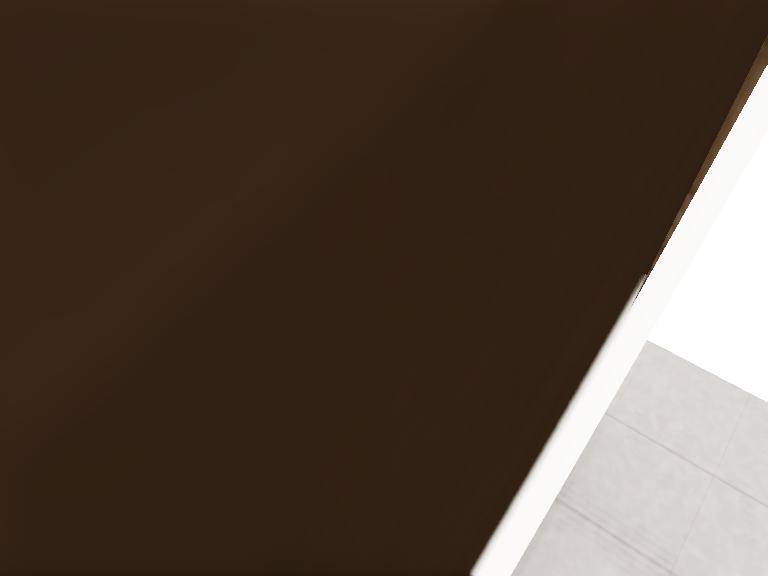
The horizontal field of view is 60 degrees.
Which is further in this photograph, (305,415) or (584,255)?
(584,255)

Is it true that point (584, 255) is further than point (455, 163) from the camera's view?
Yes

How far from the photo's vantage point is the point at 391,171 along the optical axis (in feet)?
0.62

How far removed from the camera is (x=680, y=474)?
2371 millimetres

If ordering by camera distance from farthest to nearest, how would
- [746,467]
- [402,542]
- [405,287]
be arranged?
[746,467]
[402,542]
[405,287]

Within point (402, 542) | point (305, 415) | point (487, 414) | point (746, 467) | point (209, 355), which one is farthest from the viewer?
point (746, 467)

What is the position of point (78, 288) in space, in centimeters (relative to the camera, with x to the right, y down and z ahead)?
(-5.1, 0.0, 11.1)

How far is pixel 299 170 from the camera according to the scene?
14.9 cm

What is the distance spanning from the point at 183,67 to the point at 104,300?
43 mm

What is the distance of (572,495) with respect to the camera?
2.33m

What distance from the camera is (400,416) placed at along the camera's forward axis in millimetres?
329

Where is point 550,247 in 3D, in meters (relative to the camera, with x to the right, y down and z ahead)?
(0.111, -0.027, 0.443)

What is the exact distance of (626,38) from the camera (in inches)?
13.42

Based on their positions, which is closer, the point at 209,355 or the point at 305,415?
the point at 209,355

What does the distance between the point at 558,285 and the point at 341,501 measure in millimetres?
309

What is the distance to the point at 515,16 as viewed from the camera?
0.21 metres

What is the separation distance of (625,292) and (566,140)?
1095 mm

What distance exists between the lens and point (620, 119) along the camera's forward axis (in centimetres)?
43.1

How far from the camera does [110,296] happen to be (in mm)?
118

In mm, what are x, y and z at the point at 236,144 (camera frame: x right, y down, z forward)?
(-28, -27, 127)

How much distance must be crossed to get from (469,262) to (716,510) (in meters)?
2.41

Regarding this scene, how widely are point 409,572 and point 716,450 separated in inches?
84.99

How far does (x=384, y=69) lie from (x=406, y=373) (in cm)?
16.9
